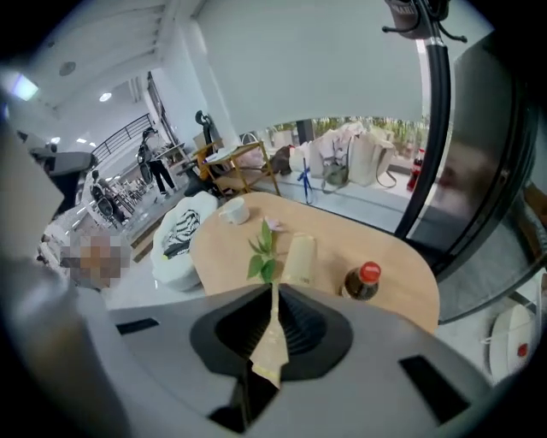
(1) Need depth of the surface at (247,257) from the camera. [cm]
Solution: about 43.5 cm
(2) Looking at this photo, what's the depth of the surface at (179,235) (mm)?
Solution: about 1021 mm
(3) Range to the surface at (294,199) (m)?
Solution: about 1.167 m
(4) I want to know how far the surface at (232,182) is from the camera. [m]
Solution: about 1.018 m
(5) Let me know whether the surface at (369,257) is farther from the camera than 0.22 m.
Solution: yes
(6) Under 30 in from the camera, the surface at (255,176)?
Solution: no
